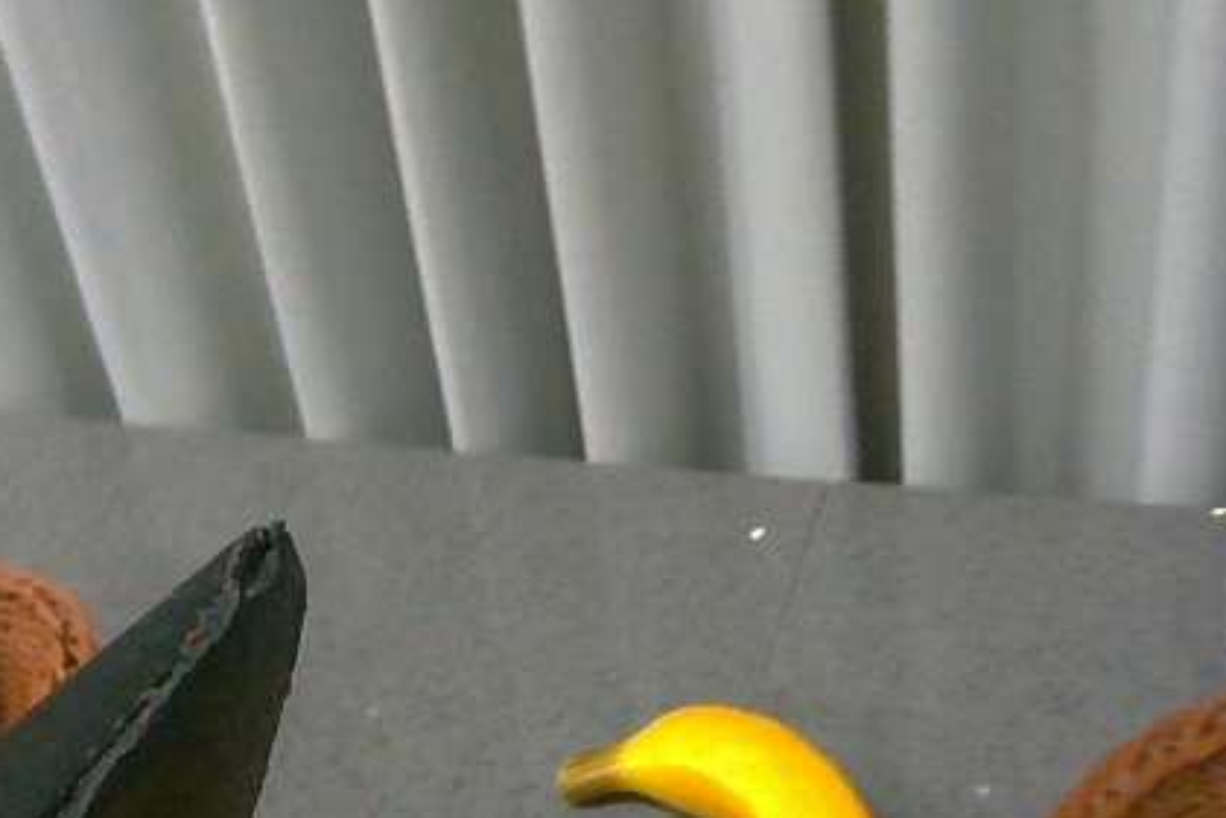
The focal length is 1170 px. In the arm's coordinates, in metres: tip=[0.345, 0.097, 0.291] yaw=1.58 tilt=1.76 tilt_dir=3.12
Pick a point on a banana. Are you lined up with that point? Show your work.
Banana: pixel (786, 813)
Spot straight below the gripper: below the image
Error right in the image ~ 0.008 m
Error up in the image ~ 0.206 m
Image right, in the arm's axes = (cos(yaw), sin(yaw)) = (cos(1.58), sin(1.58)) = (-0.009, 1.000)
Image up, in the arm's axes = (-sin(yaw), cos(yaw)) = (-1.000, -0.009)
Move = error right * image right + error up * image up = 0.008 * (-0.009, 1.000) + 0.206 * (-1.000, -0.009) = (-0.206, 0.006) m
Goal = tip + move = (0.345, 0.097) + (-0.206, 0.006) = (0.139, 0.103) m
Distance to move = sqrt((-0.206)**2 + 0.006**2) = 0.206 m
Lined up (within 0.02 m)? 0.206 >= 0.02, so no
